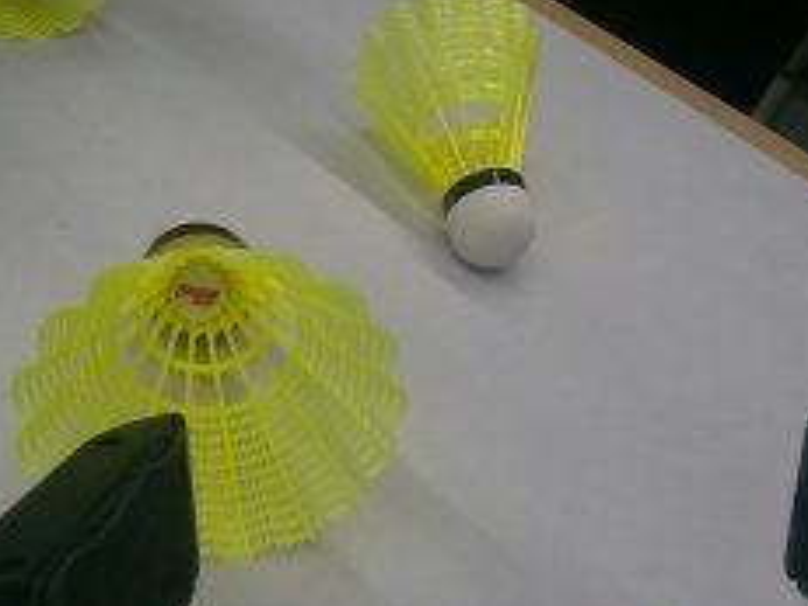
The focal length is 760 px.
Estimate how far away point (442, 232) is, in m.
0.247
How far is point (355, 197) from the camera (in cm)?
24.4
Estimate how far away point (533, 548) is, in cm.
17.6
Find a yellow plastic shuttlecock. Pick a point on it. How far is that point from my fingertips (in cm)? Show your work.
Where the fingertips would meet: at (485, 447), depth ≈ 11.2 cm
Yellow plastic shuttlecock: at (449, 47), depth ≈ 22.9 cm
Ahead = object depth − fingertip depth = 22.9 − 11.2 = 11.7 cm
Right of the fingertips ≈ -0.2 cm
Down from the fingertips ≈ -11.4 cm
Total distance = √(ahead² + right² + down²) = √(11.7² + (-0.2)² + (-11.4)²) = 16.3 cm
